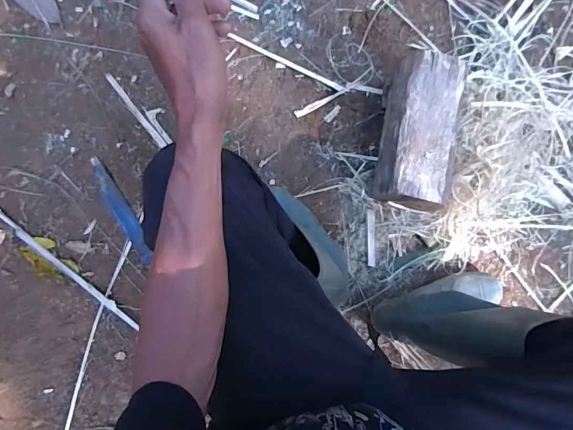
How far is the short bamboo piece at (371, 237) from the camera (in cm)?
79.3
